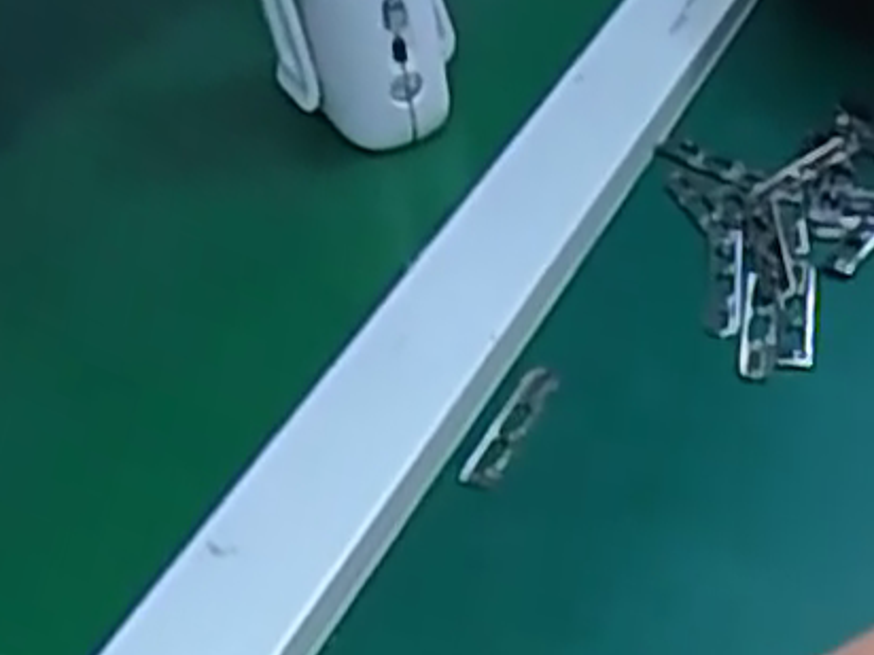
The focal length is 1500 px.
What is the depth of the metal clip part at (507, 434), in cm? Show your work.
Edges: (548, 368), (472, 486)
Physical size ≈ 3.7 cm
Size in pixels = √((548 − 472)² + (486 − 368)²) = 140 px
Depth = focal length × physical size ÷ size in pixels = 1500 × 3.7 ÷ 140 = 39.6 cm
